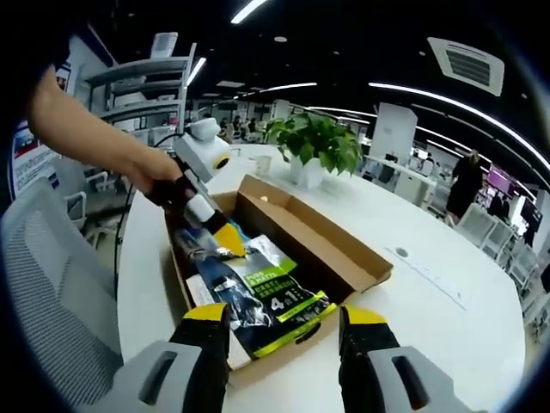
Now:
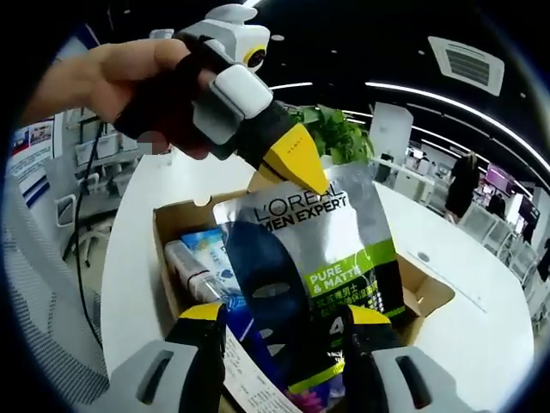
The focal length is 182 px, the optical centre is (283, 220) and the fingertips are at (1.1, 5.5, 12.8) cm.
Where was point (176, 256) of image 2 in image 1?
[181, 239]
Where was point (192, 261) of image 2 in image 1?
[193, 242]
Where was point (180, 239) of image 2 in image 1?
[185, 228]
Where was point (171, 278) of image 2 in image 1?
[176, 255]
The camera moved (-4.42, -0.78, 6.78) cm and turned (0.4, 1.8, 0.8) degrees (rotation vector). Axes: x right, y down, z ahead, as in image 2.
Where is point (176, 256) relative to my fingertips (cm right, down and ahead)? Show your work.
Match in image 1: (181, 239)
Lens distortion: too large to triangulate
Estimated depth ≈ 18.0 cm
Right of the camera ≈ -12.2 cm
Down from the camera ≈ 4.1 cm
Offset = (right, down, depth) - fingertips = (-12.2, 4.1, 18.0) - (1.1, 5.5, 12.8) = (-13.3, -1.4, 5.2) cm
Between the fingers? no
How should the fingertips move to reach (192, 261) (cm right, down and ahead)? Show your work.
Match in image 1: (193, 242)
Lens distortion: too large to triangulate
Estimated depth ≈ 17.8 cm
Right of the camera ≈ -9.8 cm
Down from the camera ≈ 4.4 cm
Offset = (right, down, depth) - fingertips = (-9.8, 4.4, 17.8) - (1.1, 5.5, 12.8) = (-10.9, -1.1, 5.0) cm
Between the fingers? no
